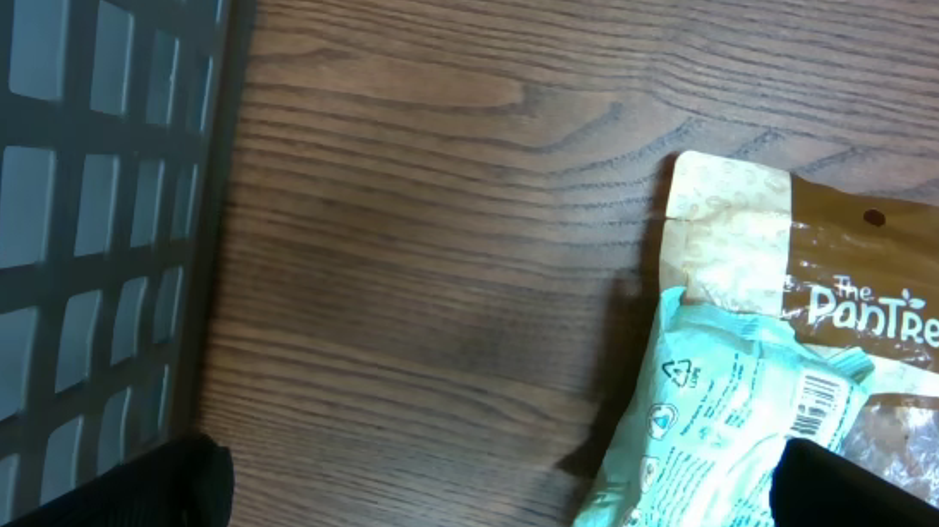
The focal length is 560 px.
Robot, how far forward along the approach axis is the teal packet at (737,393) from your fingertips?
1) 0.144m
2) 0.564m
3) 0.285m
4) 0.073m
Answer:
4
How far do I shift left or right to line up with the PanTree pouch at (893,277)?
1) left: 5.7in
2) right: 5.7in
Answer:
2
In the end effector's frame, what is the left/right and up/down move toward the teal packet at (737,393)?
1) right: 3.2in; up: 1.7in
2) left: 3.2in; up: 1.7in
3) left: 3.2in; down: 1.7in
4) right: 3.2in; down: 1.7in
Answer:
4
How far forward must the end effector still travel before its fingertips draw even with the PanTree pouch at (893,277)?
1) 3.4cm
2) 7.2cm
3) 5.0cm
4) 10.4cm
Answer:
4
